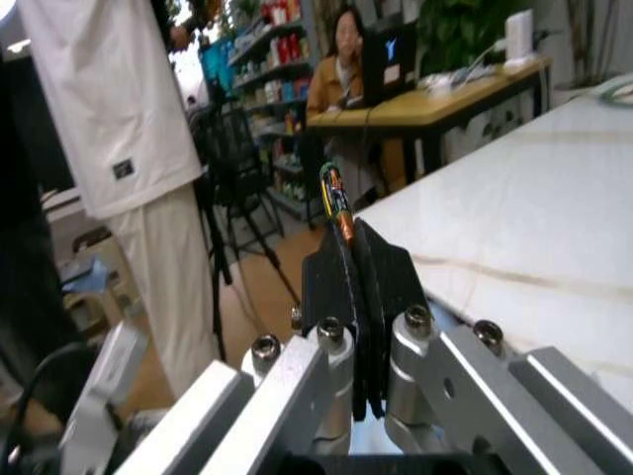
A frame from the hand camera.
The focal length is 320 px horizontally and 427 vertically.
estimated 3D distance, pixel [602, 151] to pixel [111, 74] (meters): 1.03
pixel [602, 151] depth estimate (meters): 0.46
pixel [420, 231] depth from viewpoint (meters): 0.43
